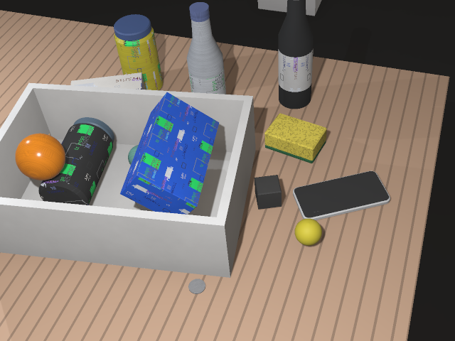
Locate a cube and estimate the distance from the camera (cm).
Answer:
[268,192], 91.0 cm

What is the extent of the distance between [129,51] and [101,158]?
22.1cm

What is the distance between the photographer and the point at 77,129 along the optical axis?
38.27 inches

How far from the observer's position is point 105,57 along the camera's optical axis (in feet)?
4.086

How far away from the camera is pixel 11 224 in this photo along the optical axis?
0.849 meters

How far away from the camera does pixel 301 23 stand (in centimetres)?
97.7

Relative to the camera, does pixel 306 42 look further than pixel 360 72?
No

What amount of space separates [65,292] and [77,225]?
10.7cm

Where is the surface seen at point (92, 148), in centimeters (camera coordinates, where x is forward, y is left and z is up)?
(95.2, 21.6, 3.5)

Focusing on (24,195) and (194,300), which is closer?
(194,300)

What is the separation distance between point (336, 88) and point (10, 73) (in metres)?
0.661

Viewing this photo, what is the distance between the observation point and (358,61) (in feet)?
7.818

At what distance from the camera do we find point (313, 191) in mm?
943

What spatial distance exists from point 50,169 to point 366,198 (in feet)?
1.567

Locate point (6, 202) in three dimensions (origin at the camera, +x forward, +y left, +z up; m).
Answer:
(0.820, 0.303, -0.043)

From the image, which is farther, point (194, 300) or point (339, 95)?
point (339, 95)

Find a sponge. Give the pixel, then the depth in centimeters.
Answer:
(295, 138), 99.0 centimeters

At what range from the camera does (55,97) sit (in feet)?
3.280

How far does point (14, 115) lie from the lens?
947 millimetres
